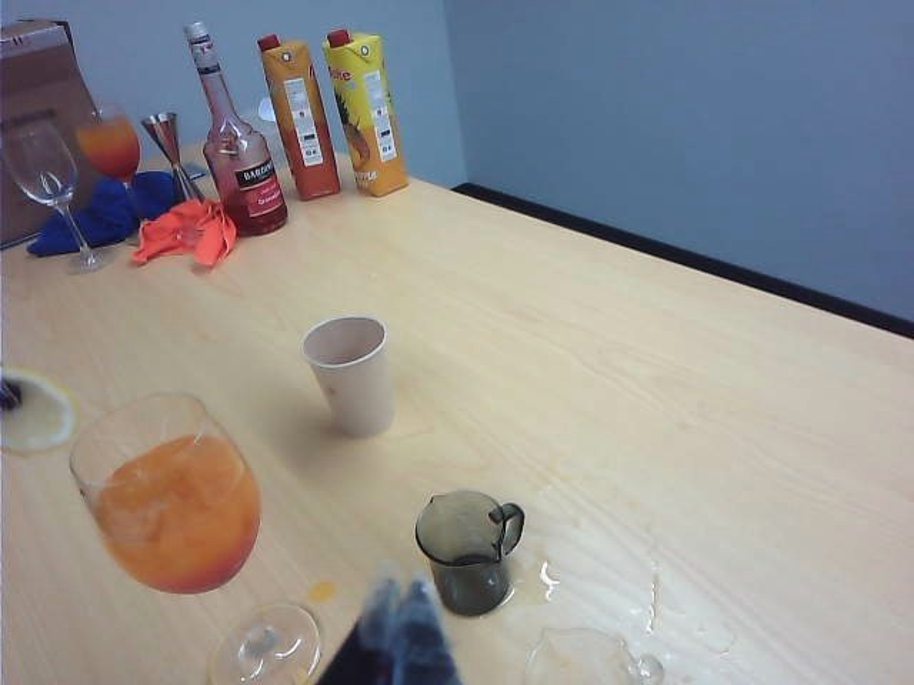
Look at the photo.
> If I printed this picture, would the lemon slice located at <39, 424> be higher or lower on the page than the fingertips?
higher
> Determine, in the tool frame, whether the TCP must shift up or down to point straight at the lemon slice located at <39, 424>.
down
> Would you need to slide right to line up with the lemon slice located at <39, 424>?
no
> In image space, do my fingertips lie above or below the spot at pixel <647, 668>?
above
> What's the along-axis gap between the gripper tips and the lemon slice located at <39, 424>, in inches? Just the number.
6.2
